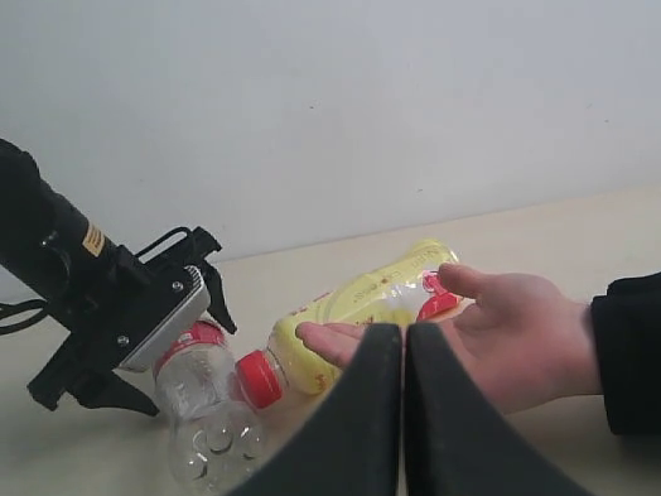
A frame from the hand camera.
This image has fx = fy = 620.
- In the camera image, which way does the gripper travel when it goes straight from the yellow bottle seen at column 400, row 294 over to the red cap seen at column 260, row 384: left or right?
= left
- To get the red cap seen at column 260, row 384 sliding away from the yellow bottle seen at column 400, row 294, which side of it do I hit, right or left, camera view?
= right
